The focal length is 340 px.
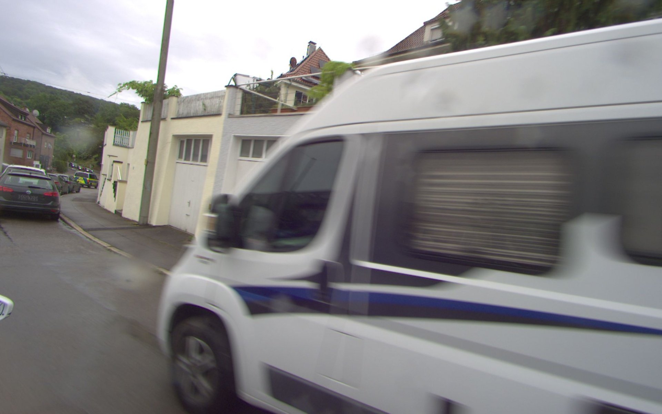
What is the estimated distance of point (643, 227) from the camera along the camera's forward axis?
132 centimetres

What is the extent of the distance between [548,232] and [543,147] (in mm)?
353

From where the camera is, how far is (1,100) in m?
54.8

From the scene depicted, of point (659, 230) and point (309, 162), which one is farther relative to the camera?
point (309, 162)

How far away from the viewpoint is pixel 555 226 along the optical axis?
57.8 inches

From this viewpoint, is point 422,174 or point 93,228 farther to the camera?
point 93,228

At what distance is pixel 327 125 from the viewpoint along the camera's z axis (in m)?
2.03

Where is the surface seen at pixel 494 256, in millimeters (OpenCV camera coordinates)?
(718, 172, 1504)

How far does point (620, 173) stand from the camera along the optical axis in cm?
129

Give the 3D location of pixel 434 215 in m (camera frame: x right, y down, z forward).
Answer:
(0.50, -0.01, 1.68)

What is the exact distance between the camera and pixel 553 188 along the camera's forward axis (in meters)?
1.40

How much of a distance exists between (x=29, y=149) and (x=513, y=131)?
75119 mm

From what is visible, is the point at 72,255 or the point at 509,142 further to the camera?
the point at 72,255

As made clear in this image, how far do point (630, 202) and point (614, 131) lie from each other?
0.85ft

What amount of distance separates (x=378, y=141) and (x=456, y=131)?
391mm

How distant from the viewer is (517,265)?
150 cm

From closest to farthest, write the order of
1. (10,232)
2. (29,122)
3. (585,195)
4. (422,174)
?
(585,195) → (422,174) → (10,232) → (29,122)

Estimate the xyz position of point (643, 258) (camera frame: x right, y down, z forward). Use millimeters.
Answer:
(1149, 152, 1258)

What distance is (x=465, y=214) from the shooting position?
1.59 metres

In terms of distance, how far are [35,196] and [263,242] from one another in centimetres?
1207

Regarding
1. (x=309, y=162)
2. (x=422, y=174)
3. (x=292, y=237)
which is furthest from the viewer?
(x=309, y=162)

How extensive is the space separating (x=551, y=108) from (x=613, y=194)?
0.39m

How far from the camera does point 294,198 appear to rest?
2899mm
